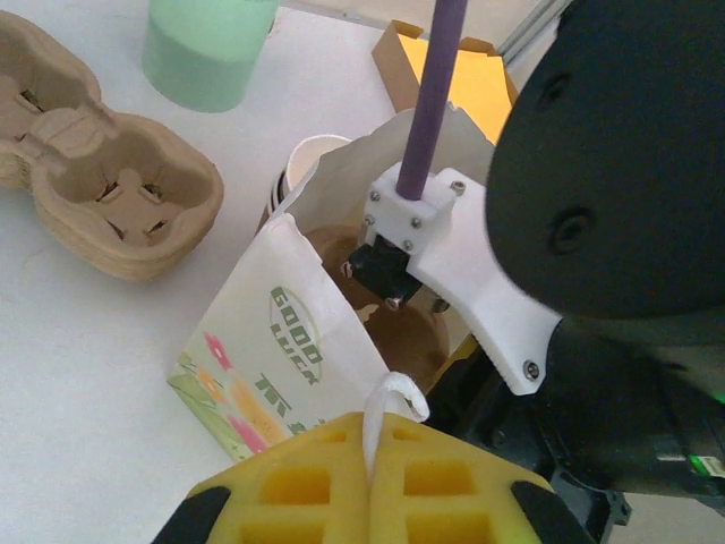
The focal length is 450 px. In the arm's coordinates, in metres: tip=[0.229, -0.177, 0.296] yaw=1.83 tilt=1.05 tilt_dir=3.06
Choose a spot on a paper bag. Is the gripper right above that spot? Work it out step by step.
Paper bag: at (266, 341)
Spot straight below the gripper: (370, 437)
Error right in the image ≈ 0.000 m
Error up in the image ≈ 0.047 m
Image right, in the arm's axes = (cos(yaw), sin(yaw)) = (cos(1.83), sin(1.83)) = (-0.256, 0.967)
Image up, in the arm's axes = (-sin(yaw), cos(yaw)) = (-0.967, -0.256)
Move = error right · image right + error up · image up = 0.000 · (-0.256, 0.967) + 0.047 · (-0.967, -0.256) = (-0.045, -0.012) m
Goal = tip + move = (0.229, -0.177) + (-0.045, -0.012) = (0.184, -0.189) m
Distance to move = √((-0.045)² + (-0.012)²) = 0.047 m
Lined up (within 0.02 m)? 0.047 ≥ 0.02, so no
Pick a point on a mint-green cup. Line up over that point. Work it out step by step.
Mint-green cup: at (210, 51)
Spot straight below the gripper: (370, 437)
Error right in the image ≈ -0.044 m
Error up in the image ≈ 0.344 m
Image right, in the arm's axes = (cos(yaw), sin(yaw)) = (cos(1.83), sin(1.83)) = (-0.256, 0.967)
Image up, in the arm's axes = (-sin(yaw), cos(yaw)) = (-0.967, -0.256)
Move = error right · image right + error up · image up = -0.044 · (-0.256, 0.967) + 0.344 · (-0.967, -0.256) = (-0.321, -0.131) m
Goal = tip + move = (0.229, -0.177) + (-0.321, -0.131) = (-0.092, -0.308) m
Distance to move = √((-0.321)² + (-0.131)²) = 0.347 m
Lined up before moving (within 0.02 m)? 0.347 ≥ 0.02, so no
